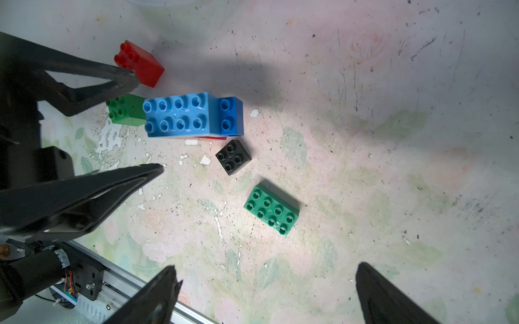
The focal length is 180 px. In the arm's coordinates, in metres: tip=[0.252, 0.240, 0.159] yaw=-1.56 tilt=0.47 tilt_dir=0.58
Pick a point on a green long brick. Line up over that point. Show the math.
Green long brick: pixel (270, 214)
Going straight down, the gripper lands at: (293, 200)
Error right in the image ≈ -0.025 m
Error up in the image ≈ -0.015 m
Image right, in the arm's axes = (cos(yaw), sin(yaw)) = (cos(-1.56), sin(-1.56)) = (0.011, -1.000)
Image up, in the arm's axes = (-sin(yaw), cos(yaw)) = (1.000, 0.011)
Move = error right × image right + error up × image up = -0.025 × (0.011, -1.000) + (-0.015) × (1.000, 0.011) = (-0.015, 0.025) m
Target = tip + move = (0.252, 0.240) + (-0.015, 0.025) = (0.237, 0.265) m
Length of the move = √((-0.015)² + 0.025²) = 0.029 m
Lined up to begin with (within 0.02 m)? 0.029 ≥ 0.02, so no
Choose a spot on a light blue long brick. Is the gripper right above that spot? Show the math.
Light blue long brick: pixel (179, 114)
Going straight down, the gripper lands at: (293, 200)
Error right in the image ≈ -0.087 m
Error up in the image ≈ 0.086 m
Image right, in the arm's axes = (cos(yaw), sin(yaw)) = (cos(-1.56), sin(-1.56)) = (0.011, -1.000)
Image up, in the arm's axes = (-sin(yaw), cos(yaw)) = (1.000, 0.011)
Move = error right × image right + error up × image up = -0.087 × (0.011, -1.000) + 0.086 × (1.000, 0.011) = (0.085, 0.088) m
Target = tip + move = (0.252, 0.240) + (0.085, 0.088) = (0.337, 0.328) m
Length of the move = √(0.085² + 0.088²) = 0.122 m
Lined up (within 0.02 m)? 0.122 ≥ 0.02, so no
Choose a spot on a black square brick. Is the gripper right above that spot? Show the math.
Black square brick: pixel (232, 157)
Going straight down, the gripper lands at: (293, 200)
Error right in the image ≈ -0.075 m
Error up in the image ≈ 0.052 m
Image right, in the arm's axes = (cos(yaw), sin(yaw)) = (cos(-1.56), sin(-1.56)) = (0.011, -1.000)
Image up, in the arm's axes = (-sin(yaw), cos(yaw)) = (1.000, 0.011)
Move = error right × image right + error up × image up = -0.075 × (0.011, -1.000) + 0.052 × (1.000, 0.011) = (0.051, 0.076) m
Target = tip + move = (0.252, 0.240) + (0.051, 0.076) = (0.303, 0.316) m
Length of the move = √(0.051² + 0.076²) = 0.092 m
Lined up (within 0.02 m)? 0.092 ≥ 0.02, so no
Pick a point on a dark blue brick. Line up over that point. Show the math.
Dark blue brick: pixel (230, 114)
Going straight down, the gripper lands at: (293, 200)
Error right in the image ≈ -0.049 m
Error up in the image ≈ 0.089 m
Image right, in the arm's axes = (cos(yaw), sin(yaw)) = (cos(-1.56), sin(-1.56)) = (0.011, -1.000)
Image up, in the arm's axes = (-sin(yaw), cos(yaw)) = (1.000, 0.011)
Move = error right × image right + error up × image up = -0.049 × (0.011, -1.000) + 0.089 × (1.000, 0.011) = (0.088, 0.050) m
Target = tip + move = (0.252, 0.240) + (0.088, 0.050) = (0.340, 0.290) m
Length of the move = √(0.088² + 0.050²) = 0.101 m
Lined up to begin with (within 0.02 m)? 0.101 ≥ 0.02, so no
